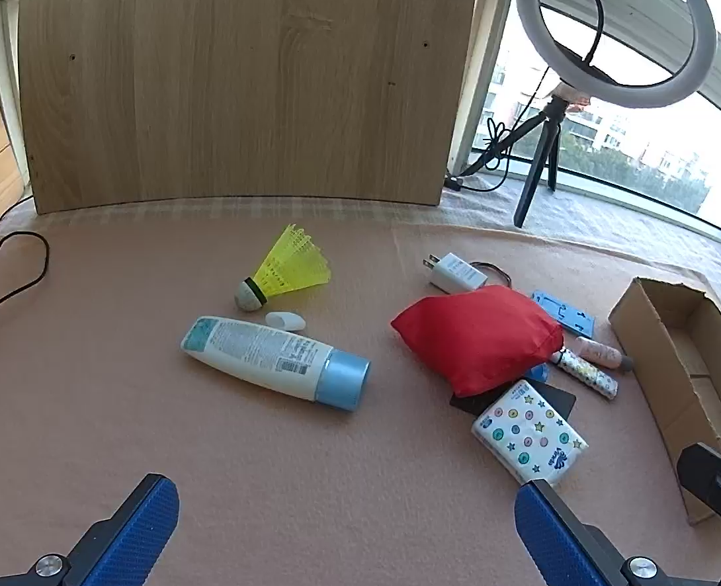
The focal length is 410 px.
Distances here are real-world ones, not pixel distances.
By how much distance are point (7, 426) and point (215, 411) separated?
0.188 metres

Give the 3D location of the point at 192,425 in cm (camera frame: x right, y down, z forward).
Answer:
(-11.9, 9.1, 25.9)

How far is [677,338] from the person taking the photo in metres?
0.408

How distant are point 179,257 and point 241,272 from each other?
7.3 cm

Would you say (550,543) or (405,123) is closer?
(550,543)

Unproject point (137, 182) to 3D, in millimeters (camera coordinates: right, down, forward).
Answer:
(-276, -150, 446)

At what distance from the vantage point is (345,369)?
0.912 ft

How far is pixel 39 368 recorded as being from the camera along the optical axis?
267 mm

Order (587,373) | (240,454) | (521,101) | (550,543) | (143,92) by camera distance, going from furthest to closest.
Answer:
(521,101) → (143,92) → (587,373) → (240,454) → (550,543)

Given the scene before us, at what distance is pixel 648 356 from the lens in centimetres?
33.5

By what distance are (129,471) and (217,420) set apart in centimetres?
7.5

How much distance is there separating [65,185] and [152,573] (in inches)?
18.86

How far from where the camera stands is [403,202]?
1.703 feet

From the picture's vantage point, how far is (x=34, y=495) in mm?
192

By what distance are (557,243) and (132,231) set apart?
535 mm

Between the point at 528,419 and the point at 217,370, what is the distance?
235 mm

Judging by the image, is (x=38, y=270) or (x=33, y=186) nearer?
(x=38, y=270)

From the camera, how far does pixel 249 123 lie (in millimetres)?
435

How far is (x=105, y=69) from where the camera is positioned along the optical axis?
359mm

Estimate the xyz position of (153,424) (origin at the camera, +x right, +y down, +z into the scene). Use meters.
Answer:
(-0.149, 0.090, 0.254)

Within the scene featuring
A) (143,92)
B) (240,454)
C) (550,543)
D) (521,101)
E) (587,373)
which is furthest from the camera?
(521,101)

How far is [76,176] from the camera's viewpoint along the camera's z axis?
0.420 metres
